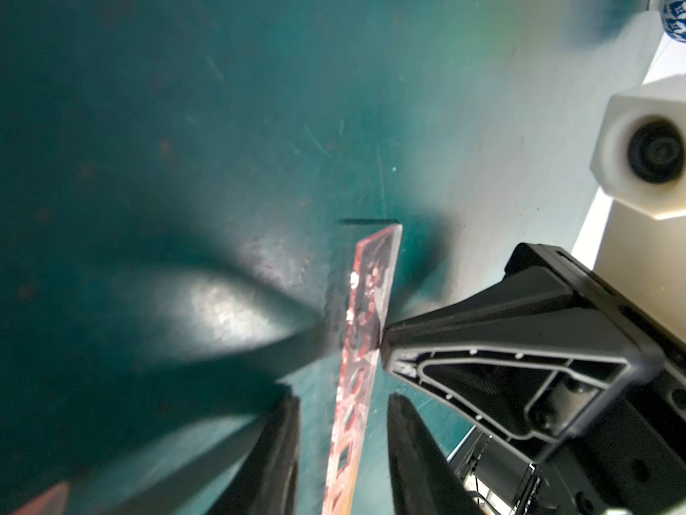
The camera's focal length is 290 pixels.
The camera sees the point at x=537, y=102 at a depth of 156 millimetres.
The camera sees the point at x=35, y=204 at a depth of 41 millimetres.
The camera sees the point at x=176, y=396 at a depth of 66 millimetres.
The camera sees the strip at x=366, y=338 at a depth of 113 millimetres.
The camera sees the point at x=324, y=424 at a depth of 112 millimetres.
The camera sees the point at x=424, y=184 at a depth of 106 millimetres.
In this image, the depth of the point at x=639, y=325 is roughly 110 millimetres.
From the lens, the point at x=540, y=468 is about 126 millimetres away.
